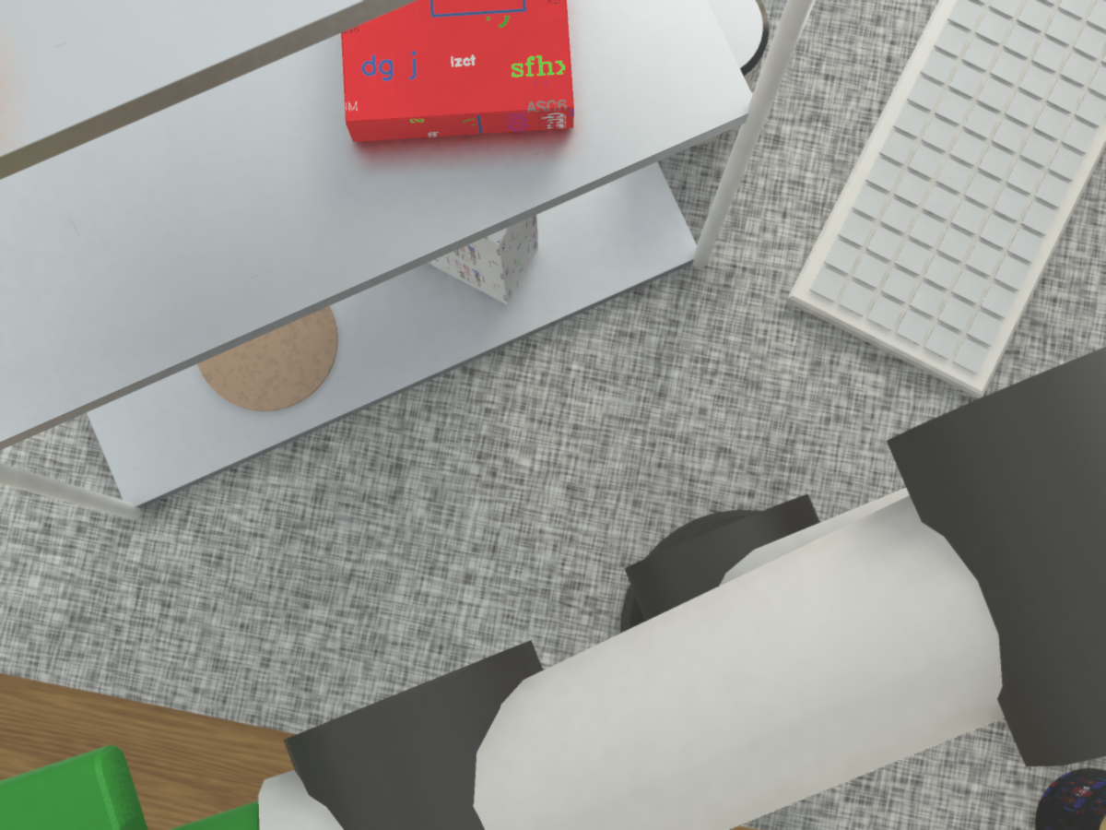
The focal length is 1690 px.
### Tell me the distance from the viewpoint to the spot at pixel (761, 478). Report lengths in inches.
From the lens, the spot at pixel (761, 478) is about 40.1 inches away.

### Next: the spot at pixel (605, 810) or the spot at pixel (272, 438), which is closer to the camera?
Out of the spot at pixel (605, 810) and the spot at pixel (272, 438), closest to the camera is the spot at pixel (605, 810).

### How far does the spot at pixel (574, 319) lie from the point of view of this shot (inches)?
From where the picture was taken, the spot at pixel (574, 319) is about 40.6 inches away.

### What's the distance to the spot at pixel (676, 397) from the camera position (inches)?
In this image, the depth of the spot at pixel (676, 397) is roughly 40.3 inches.

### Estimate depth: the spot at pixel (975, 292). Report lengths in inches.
From where the picture was taken, the spot at pixel (975, 292) is about 40.0 inches away.

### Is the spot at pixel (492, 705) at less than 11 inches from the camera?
no

